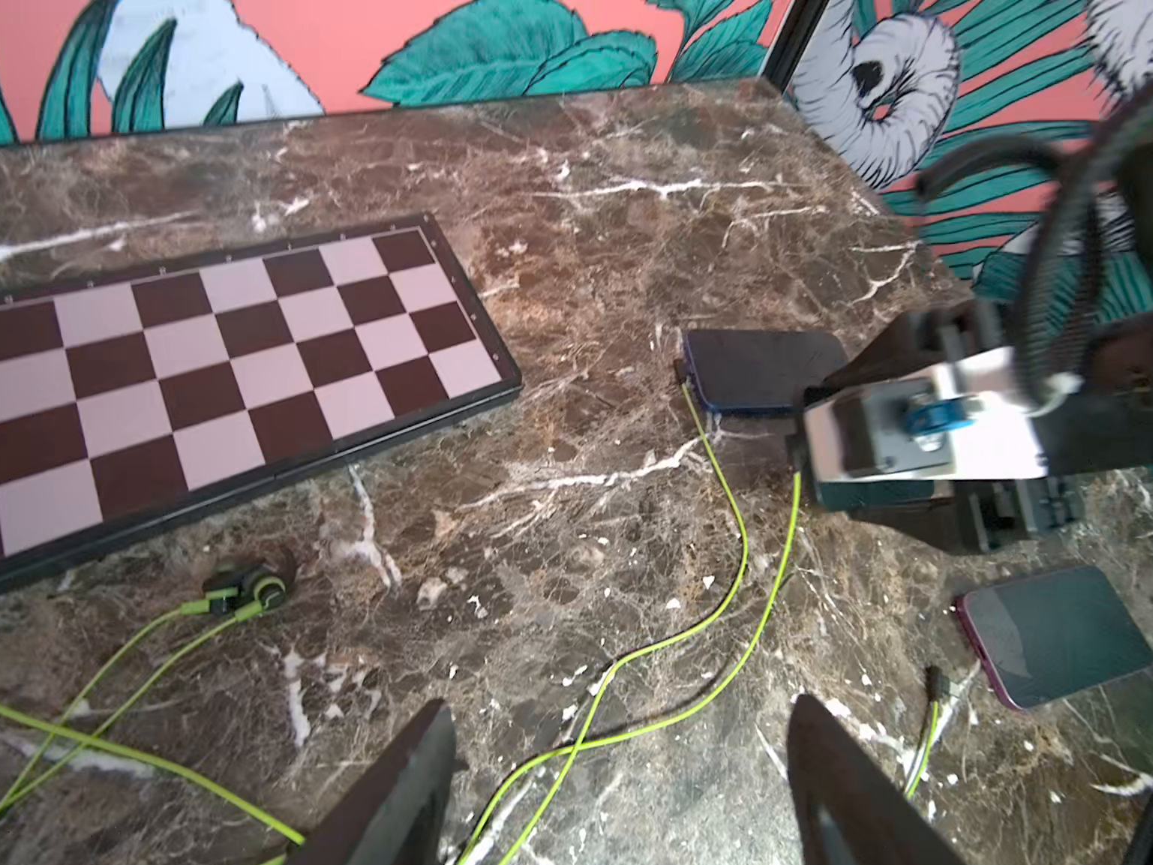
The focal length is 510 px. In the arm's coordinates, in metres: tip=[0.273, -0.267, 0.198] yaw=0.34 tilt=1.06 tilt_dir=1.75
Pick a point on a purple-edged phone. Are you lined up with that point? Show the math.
Purple-edged phone: pixel (1053, 632)
Going straight down, the gripper lands at: (516, 758)
Offset right in the picture ≈ 0.368 m
Offset up in the picture ≈ 0.070 m
Picture right, in the arm's axes = (cos(yaw), sin(yaw)) = (cos(0.34), sin(0.34)) = (0.943, 0.333)
Picture up, in the arm's axes = (-sin(yaw), cos(yaw)) = (-0.333, 0.943)
Move = offset right × picture right + offset up × picture up = 0.368 × (0.943, 0.333) + 0.070 × (-0.333, 0.943) = (0.324, 0.189) m
Goal = tip + move = (0.273, -0.267) + (0.324, 0.189) = (0.597, -0.078) m
Length of the move = √(0.324² + 0.189²) = 0.375 m
Lined up (within 0.02 m)? 0.375 ≥ 0.02, so no
